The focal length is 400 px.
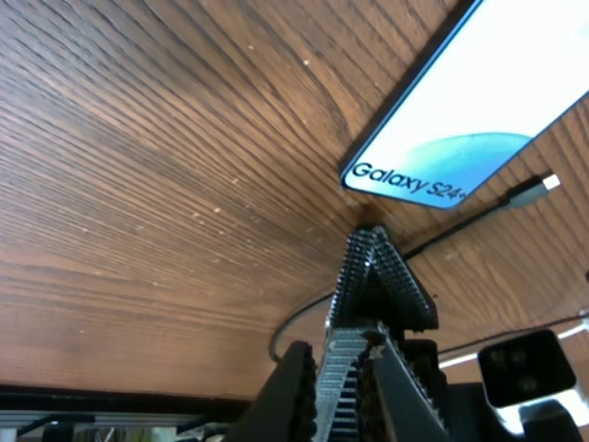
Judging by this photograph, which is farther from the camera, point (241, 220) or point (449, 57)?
point (241, 220)

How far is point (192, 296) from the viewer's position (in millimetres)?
267

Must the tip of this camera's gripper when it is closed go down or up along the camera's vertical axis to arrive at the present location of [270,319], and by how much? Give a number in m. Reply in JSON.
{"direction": "down", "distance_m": 0.044}

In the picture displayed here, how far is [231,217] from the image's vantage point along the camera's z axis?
204 mm

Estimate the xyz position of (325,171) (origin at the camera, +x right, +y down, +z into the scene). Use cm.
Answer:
(1.5, -2.3, 18.4)

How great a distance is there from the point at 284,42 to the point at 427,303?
0.162m

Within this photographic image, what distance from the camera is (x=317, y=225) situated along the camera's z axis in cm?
22.0

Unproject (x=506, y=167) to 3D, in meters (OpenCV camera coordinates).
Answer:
(0.112, -0.028, 0.201)

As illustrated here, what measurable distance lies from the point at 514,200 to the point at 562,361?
8.8cm

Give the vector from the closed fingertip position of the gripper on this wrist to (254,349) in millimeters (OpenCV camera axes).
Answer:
(-43, 84, 277)

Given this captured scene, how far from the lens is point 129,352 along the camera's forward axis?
0.330 meters

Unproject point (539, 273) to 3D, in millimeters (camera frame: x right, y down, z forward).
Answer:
(215, 46, 331)

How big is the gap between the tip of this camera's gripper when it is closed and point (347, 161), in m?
0.100

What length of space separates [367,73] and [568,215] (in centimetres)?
19.9

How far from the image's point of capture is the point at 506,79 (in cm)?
14.3

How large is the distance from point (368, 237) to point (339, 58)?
0.098 meters

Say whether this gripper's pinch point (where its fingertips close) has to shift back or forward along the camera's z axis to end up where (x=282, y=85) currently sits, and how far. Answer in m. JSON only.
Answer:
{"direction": "forward", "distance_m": 0.049}

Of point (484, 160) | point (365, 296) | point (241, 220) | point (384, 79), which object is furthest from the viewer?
point (365, 296)

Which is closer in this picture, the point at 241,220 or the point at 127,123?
the point at 127,123

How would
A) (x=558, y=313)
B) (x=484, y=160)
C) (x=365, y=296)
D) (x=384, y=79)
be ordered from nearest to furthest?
(x=384, y=79) → (x=484, y=160) → (x=365, y=296) → (x=558, y=313)

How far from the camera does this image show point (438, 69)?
0.446 feet

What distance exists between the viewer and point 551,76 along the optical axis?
0.144 m

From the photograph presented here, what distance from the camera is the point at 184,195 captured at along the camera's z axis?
0.185 m

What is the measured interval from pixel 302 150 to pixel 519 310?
36.0cm

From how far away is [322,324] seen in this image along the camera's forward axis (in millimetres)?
347

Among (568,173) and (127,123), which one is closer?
(127,123)

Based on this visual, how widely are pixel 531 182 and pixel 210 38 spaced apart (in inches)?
7.22
